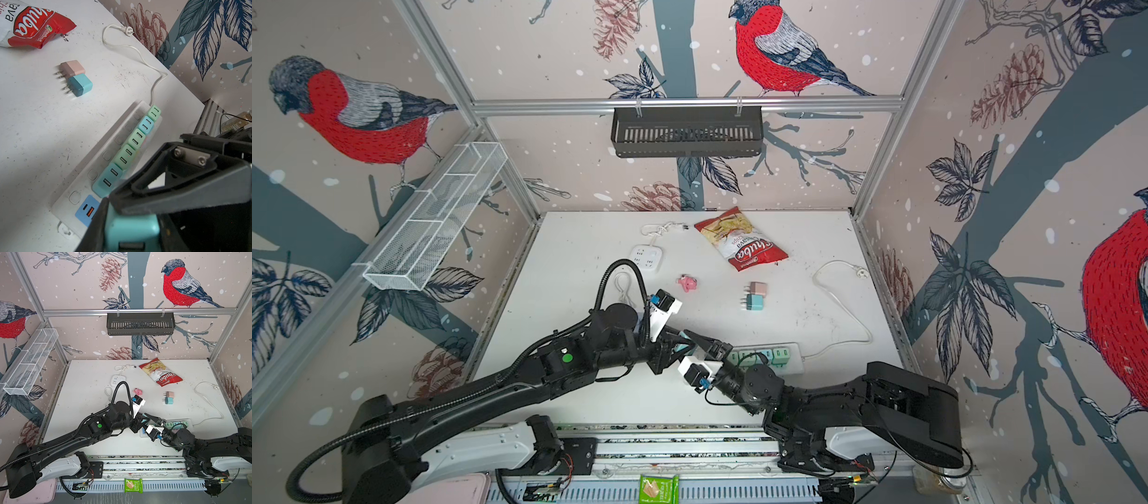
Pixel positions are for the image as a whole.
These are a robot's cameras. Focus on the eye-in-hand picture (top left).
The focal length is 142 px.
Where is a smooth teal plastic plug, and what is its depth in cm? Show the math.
Location: (132, 231)
Edge pixels: (104, 227), (159, 227)
Span in pixels = 159 - 104 = 55 px
Physical span ≈ 2.6 cm
Depth = focal length · physical span / span in pixels = 142 · 2.6 / 55 = 6.7 cm
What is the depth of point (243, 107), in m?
0.566
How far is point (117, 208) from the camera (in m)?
0.068
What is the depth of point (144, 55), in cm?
55.7
